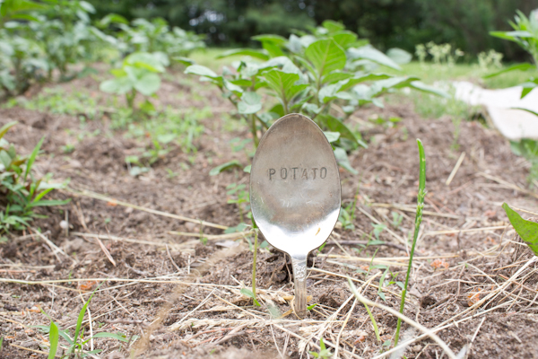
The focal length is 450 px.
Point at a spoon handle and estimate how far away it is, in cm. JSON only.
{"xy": [299, 284], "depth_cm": 21.8}
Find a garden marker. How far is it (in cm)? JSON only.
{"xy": [295, 192], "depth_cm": 23.8}
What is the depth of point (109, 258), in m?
0.274
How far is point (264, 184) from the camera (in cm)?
24.0
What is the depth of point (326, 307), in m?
0.231
